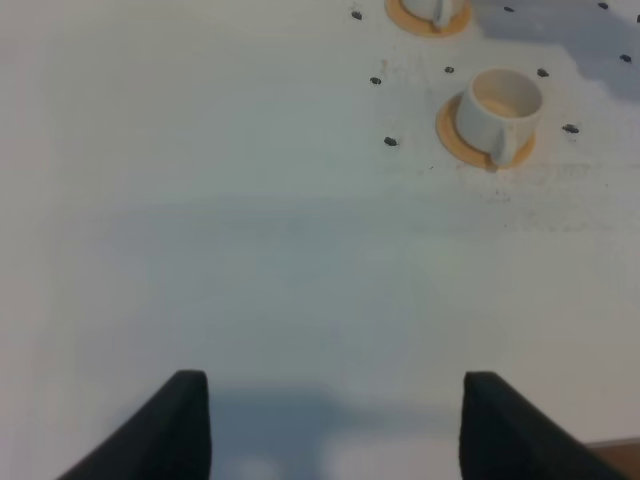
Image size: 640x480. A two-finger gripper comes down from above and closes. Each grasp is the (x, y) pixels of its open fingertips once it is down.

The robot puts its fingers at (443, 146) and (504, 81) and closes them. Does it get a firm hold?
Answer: Yes

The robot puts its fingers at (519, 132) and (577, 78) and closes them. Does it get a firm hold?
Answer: No

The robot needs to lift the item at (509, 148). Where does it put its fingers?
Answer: [[450, 91], [538, 160]]

